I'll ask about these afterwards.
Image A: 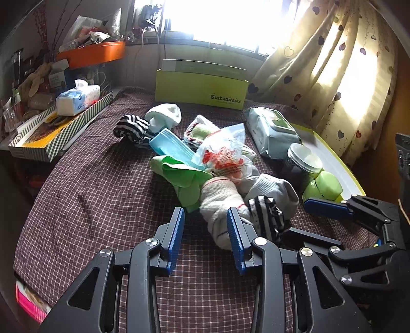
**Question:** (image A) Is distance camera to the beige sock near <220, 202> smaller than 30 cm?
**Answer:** yes

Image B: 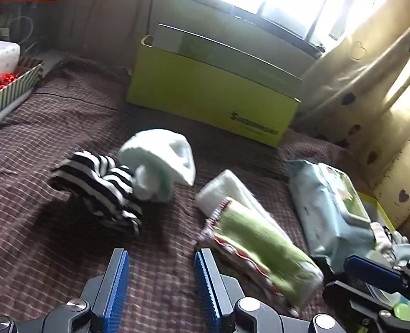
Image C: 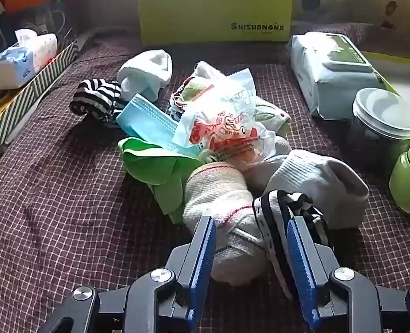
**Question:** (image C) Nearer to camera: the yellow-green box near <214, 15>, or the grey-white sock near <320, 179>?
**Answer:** Measured from the camera, the closer of the yellow-green box near <214, 15> and the grey-white sock near <320, 179> is the grey-white sock.

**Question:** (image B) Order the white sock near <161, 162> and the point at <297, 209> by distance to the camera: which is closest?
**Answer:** When the white sock near <161, 162> and the point at <297, 209> are compared by distance to the camera, the closer is the white sock near <161, 162>.

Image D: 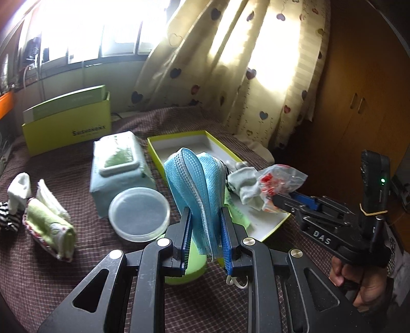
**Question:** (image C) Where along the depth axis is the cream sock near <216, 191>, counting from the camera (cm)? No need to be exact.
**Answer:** The image puts the cream sock near <216, 191> at a depth of 17 cm.

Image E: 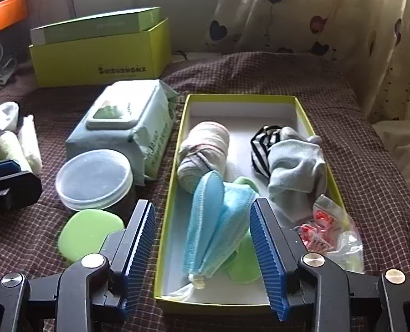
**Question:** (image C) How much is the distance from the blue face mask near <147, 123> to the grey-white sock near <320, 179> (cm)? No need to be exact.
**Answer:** From the blue face mask near <147, 123> to the grey-white sock near <320, 179> it is 15 cm.

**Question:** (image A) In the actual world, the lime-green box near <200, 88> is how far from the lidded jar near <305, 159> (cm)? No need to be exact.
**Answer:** The direct distance between the lime-green box near <200, 88> and the lidded jar near <305, 159> works out to 34 cm.

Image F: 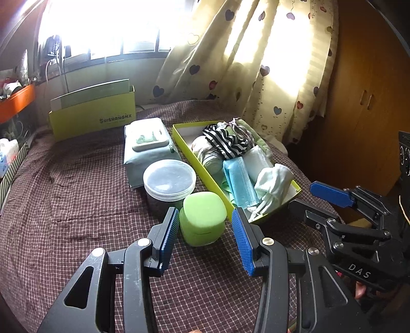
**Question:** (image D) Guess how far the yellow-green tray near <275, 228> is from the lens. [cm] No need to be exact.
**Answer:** The range from the camera to the yellow-green tray near <275, 228> is 21 cm.

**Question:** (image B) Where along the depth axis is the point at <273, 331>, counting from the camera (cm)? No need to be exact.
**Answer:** The point at <273, 331> sits 6 cm from the camera.

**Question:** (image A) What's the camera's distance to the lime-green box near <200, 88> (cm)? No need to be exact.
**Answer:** Seen from the camera, the lime-green box near <200, 88> lies at a depth of 41 cm.

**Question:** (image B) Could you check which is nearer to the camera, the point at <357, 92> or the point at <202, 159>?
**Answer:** Measured from the camera, the closer of the point at <357, 92> and the point at <202, 159> is the point at <202, 159>.

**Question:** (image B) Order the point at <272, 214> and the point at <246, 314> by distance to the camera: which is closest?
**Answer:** Of the two, the point at <272, 214> and the point at <246, 314>, the one nearest the camera is the point at <246, 314>.

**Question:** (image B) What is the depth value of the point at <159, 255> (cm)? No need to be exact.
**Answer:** Relative to the camera, the point at <159, 255> sits at a depth of 20 cm.

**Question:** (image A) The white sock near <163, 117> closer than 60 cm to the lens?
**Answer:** yes

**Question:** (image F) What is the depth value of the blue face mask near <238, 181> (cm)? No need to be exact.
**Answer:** From where the picture was taken, the blue face mask near <238, 181> is about 25 cm away.

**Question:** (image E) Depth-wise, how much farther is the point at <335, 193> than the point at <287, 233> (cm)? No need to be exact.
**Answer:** The point at <335, 193> is farther from the camera than the point at <287, 233> by 15 cm.

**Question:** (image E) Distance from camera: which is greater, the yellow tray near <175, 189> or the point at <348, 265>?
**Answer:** Of the yellow tray near <175, 189> and the point at <348, 265>, the one sitting further away is the yellow tray near <175, 189>.

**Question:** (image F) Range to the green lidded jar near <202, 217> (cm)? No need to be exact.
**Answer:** Looking through the camera, the green lidded jar near <202, 217> is about 17 cm away.

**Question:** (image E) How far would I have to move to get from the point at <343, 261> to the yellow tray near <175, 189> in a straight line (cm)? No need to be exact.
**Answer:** The point at <343, 261> and the yellow tray near <175, 189> are 16 cm apart.

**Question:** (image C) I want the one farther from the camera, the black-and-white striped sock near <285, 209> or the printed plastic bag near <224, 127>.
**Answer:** Between the black-and-white striped sock near <285, 209> and the printed plastic bag near <224, 127>, the object deeper in the scene is the printed plastic bag.

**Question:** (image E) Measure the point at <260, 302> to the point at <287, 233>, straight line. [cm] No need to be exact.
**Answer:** The distance of the point at <260, 302> from the point at <287, 233> is about 14 cm.

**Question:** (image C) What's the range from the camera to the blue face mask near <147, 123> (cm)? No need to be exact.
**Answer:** The range from the camera to the blue face mask near <147, 123> is 23 cm.

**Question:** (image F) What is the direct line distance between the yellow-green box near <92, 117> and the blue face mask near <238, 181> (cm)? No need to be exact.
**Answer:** The actual distance between the yellow-green box near <92, 117> and the blue face mask near <238, 181> is close to 41 cm.

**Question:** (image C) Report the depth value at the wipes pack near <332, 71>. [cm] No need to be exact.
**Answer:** The distance between the lens and the wipes pack near <332, 71> is 25 cm.

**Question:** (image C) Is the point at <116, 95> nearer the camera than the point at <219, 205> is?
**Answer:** no

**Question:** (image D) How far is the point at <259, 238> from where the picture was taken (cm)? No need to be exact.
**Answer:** The point at <259, 238> sits 22 cm from the camera.

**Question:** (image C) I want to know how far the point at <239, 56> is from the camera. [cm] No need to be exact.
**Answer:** Looking through the camera, the point at <239, 56> is about 40 cm away.

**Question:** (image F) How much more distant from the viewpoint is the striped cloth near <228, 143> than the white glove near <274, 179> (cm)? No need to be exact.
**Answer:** The striped cloth near <228, 143> is more remote from the camera than the white glove near <274, 179> by 5 cm.

